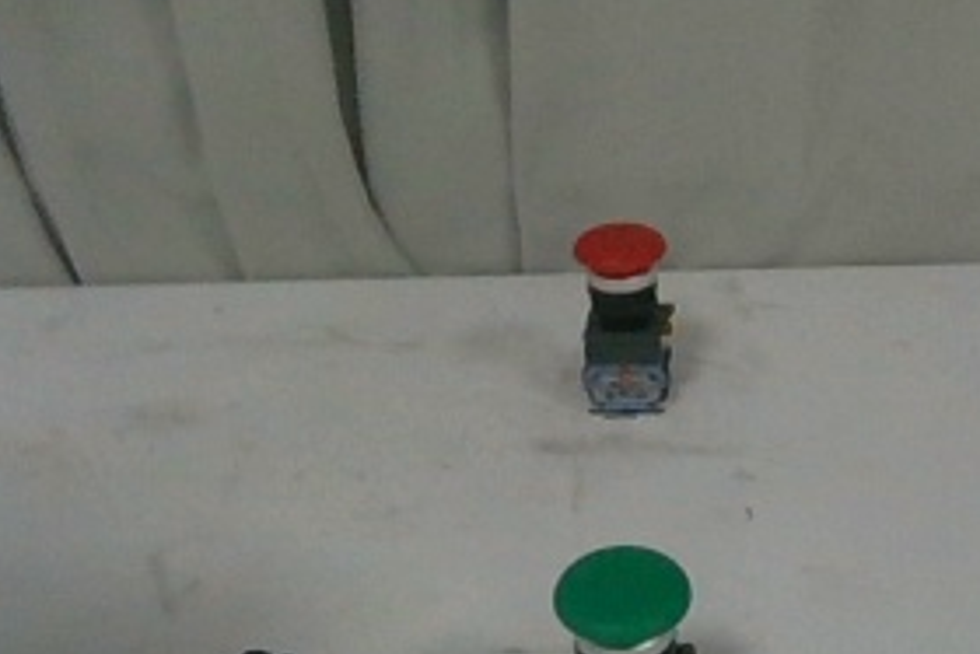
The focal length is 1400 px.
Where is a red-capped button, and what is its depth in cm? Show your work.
Position in the image: (614, 250)
Edges: (575, 251), (663, 251)
Size in pixels = 663 - 575 = 88 px
Real size: about 3.5 cm
Distance = focal length * real size / size in pixels = 1400 * 3.5 / 88 = 55.7 cm
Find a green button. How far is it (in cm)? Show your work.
Position in the image: (624, 592)
Edges: (554, 598), (687, 598)
Size in pixels = 687 - 554 = 133 px
Real size: about 3.7 cm
Distance = focal length * real size / size in pixels = 1400 * 3.7 / 133 = 38.9 cm
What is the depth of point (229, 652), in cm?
47.8
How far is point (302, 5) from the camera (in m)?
0.599
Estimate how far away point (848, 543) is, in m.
0.521
